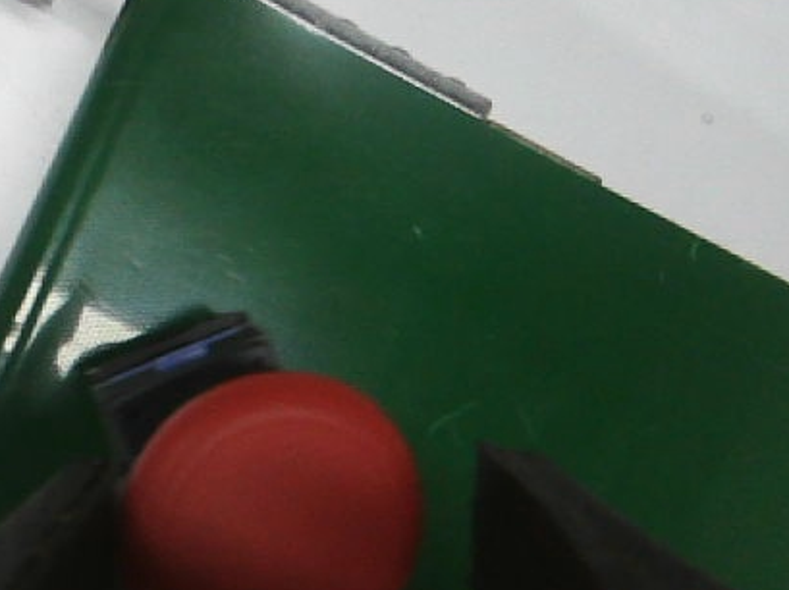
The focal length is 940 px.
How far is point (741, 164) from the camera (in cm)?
31.5
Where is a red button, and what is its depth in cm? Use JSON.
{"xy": [274, 509], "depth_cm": 11.0}
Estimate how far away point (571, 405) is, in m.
0.212
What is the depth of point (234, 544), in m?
0.109
